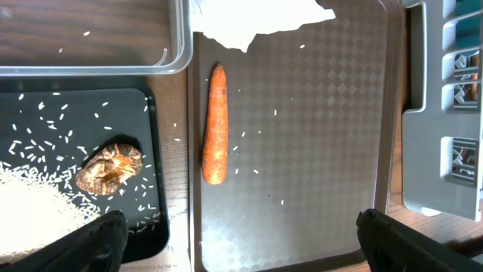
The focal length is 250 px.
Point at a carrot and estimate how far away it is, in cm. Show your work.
Position in the image: (215, 147)
Endpoints: (213, 184), (222, 68)
Size in the image = sqrt((222 - 213)^2 + (184 - 68)^2) = 116 px
Actual size ≈ 13.4 cm
Distance from the camera = focal length * actual size / size in the image = 250 * 13.4 / 116 = 28.9 cm
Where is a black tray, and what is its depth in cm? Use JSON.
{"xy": [86, 91], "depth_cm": 25.0}
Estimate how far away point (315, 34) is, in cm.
32.0
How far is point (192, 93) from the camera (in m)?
0.281
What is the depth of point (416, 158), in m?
0.373
